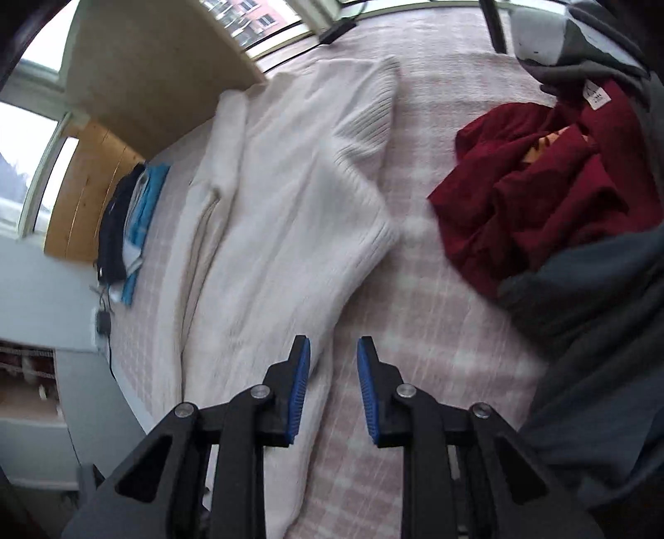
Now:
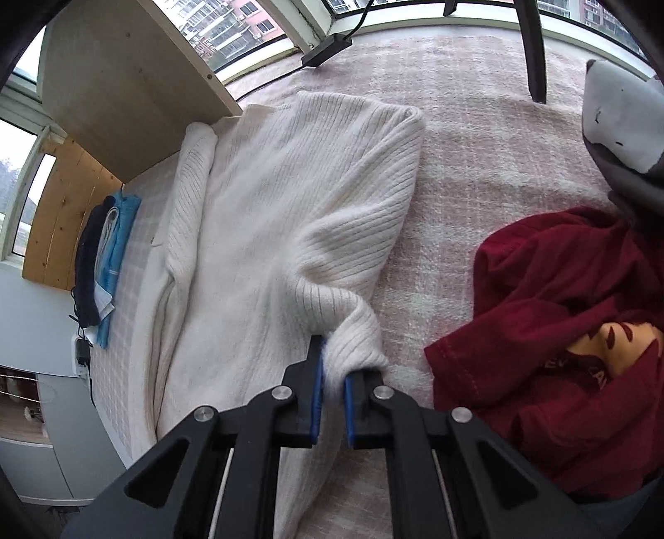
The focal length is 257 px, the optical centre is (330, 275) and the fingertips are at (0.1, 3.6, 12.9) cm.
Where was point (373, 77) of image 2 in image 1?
[375, 48]
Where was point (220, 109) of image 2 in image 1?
[250, 79]
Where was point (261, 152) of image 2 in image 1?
[291, 102]
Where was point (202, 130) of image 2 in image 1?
[236, 94]
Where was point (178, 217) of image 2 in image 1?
[220, 152]
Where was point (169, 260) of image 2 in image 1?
[213, 180]
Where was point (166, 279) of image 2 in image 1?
[210, 198]
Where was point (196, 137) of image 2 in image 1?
[232, 99]
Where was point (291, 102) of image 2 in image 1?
[312, 69]
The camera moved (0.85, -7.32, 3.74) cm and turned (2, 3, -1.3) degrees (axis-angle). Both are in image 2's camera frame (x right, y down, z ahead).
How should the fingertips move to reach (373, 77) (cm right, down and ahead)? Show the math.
Match in image 1: (375, 48)
Lens distortion: too large to triangulate
Depth ≈ 16.7 cm
Right of the camera ≈ 3.7 cm
Down from the camera ≈ -16.8 cm
Offset = (right, down, depth) − fingertips = (3.7, -16.8, 16.7) − (0.1, 3.6, 12.9) = (3.6, -20.4, 3.8) cm
Would the fingertips close on that exact spot? no
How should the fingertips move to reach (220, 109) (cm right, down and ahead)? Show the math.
Match in image 1: (250, 79)
Lens distortion: too large to triangulate
Depth ≈ 21.7 cm
Right of the camera ≈ -12.0 cm
Down from the camera ≈ -18.2 cm
Offset = (right, down, depth) − fingertips = (-12.0, -18.2, 21.7) − (0.1, 3.6, 12.9) = (-12.1, -21.8, 8.8) cm
Would the fingertips close on that exact spot? no
